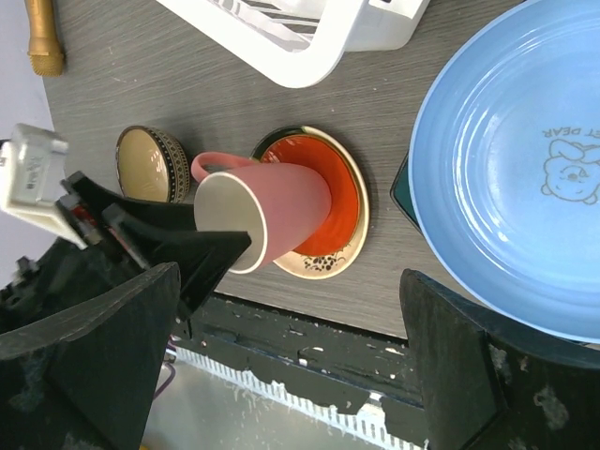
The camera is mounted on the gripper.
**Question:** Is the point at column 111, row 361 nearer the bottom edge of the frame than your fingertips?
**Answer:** Yes.

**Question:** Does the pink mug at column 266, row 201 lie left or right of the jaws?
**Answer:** Left.

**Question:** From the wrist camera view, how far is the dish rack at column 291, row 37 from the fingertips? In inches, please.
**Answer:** 6.3 in.

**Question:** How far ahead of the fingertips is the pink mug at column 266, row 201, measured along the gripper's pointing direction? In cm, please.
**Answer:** Something like 12.0 cm.

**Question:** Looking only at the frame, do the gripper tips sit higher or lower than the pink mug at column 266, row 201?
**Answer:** In the frame, the gripper tips appear lower than the pink mug at column 266, row 201.

